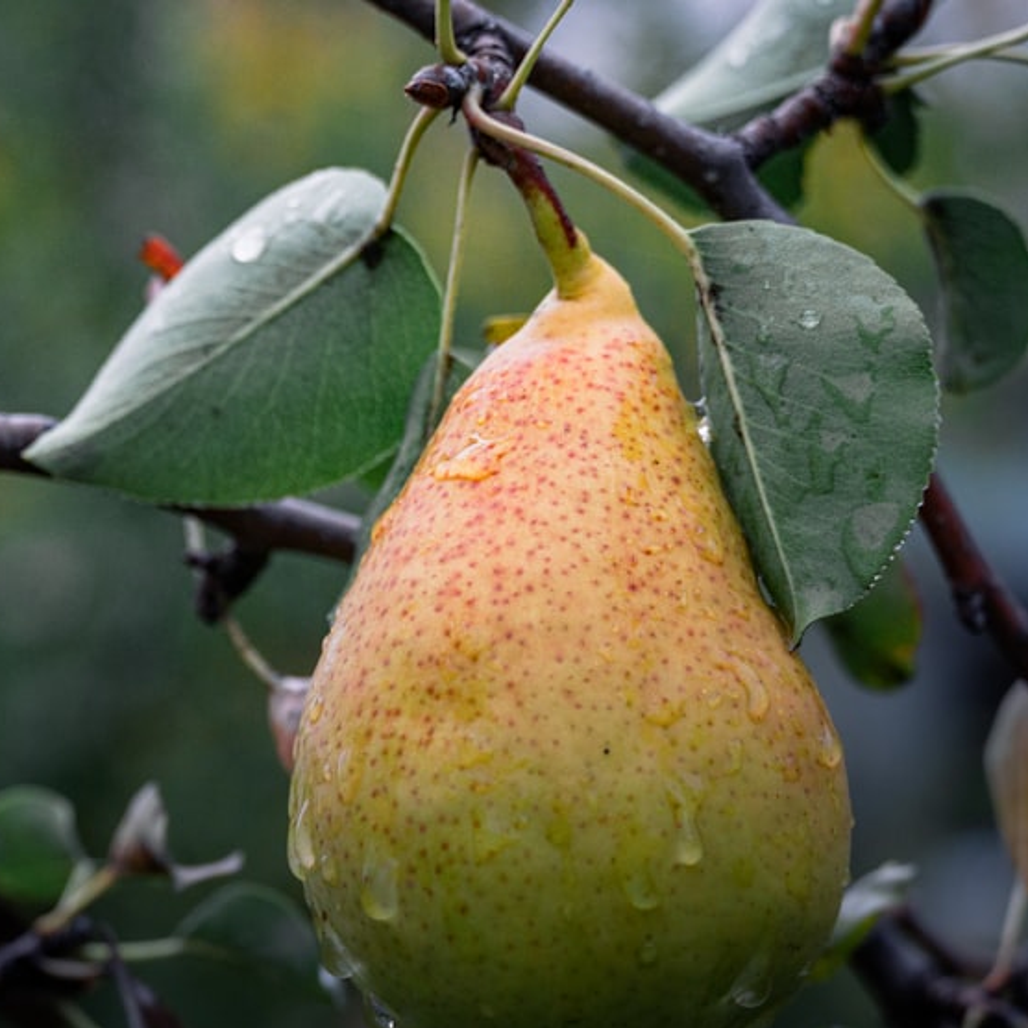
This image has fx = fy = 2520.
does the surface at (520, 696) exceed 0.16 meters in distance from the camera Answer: Yes.
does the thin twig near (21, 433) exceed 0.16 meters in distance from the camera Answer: Yes.
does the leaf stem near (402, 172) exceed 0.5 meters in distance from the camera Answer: No.
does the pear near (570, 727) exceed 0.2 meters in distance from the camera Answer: Yes.
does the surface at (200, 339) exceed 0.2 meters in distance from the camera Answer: Yes.
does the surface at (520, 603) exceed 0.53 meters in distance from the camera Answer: No.
